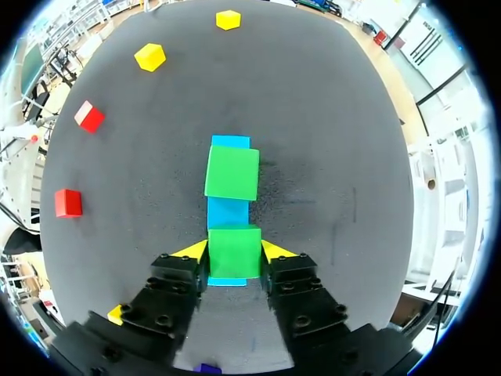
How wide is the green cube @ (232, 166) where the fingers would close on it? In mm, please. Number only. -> 29
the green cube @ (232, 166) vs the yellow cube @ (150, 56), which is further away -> yellow cube
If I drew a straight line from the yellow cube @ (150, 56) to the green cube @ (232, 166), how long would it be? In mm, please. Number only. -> 206
